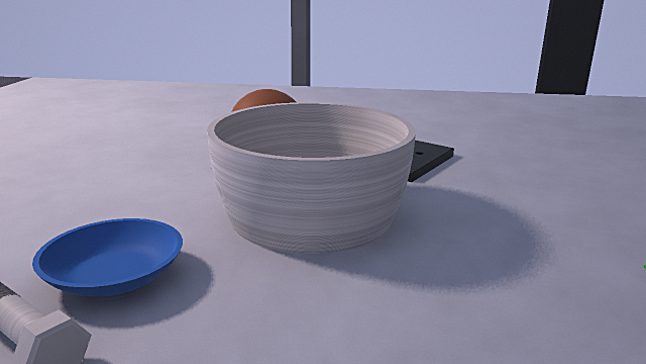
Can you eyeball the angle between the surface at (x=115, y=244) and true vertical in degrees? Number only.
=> 51
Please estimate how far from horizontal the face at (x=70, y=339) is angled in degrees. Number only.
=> 90
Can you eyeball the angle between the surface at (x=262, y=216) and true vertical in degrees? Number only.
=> 13
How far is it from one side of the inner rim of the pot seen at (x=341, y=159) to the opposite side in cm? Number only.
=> 12.6
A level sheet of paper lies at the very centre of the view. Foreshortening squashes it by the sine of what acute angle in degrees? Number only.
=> 22
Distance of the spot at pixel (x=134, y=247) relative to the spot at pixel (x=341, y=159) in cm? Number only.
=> 13.4
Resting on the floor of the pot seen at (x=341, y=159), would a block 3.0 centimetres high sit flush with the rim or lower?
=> yep
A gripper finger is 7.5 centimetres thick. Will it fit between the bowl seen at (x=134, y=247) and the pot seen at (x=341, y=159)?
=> nope
